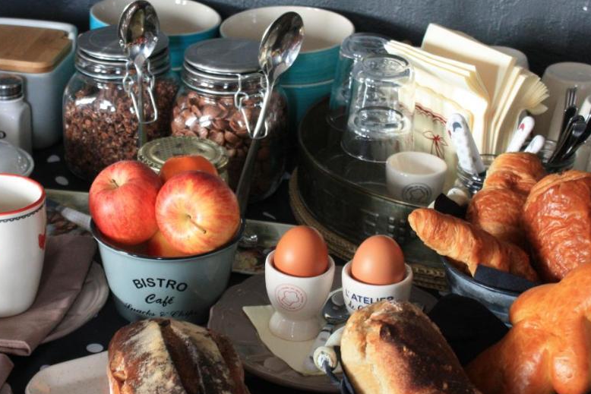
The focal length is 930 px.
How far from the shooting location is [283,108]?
1.16 m

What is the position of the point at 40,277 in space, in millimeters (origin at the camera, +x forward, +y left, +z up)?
(903, 252, -80)

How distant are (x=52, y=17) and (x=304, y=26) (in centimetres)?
43

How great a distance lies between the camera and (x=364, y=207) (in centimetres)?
102

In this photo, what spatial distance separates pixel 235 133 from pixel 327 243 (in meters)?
0.18

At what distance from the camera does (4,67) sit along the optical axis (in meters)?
1.20

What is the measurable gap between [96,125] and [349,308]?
46 cm

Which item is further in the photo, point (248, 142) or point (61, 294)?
point (248, 142)

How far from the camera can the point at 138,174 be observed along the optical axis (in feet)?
2.85

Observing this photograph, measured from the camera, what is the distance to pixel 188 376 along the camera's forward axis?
0.72m

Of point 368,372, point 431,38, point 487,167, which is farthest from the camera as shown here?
point 431,38

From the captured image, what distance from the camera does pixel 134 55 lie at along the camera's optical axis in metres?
1.10

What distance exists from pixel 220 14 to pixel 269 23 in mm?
96

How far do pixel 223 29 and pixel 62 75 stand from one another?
0.25 metres

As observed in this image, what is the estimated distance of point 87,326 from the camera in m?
0.91

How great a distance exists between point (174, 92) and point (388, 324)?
2.02 feet

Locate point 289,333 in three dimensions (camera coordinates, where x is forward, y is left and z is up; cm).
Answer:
(87, 1, -13)

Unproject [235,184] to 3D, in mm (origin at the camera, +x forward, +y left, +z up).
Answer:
(1127, 72, 15)

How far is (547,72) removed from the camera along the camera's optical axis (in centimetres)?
124

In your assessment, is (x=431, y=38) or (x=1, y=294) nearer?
(x=1, y=294)

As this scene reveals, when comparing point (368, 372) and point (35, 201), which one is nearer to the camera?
point (368, 372)

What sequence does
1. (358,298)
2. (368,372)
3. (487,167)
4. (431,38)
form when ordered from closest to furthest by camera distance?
(368,372), (358,298), (487,167), (431,38)

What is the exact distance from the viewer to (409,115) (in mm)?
1125
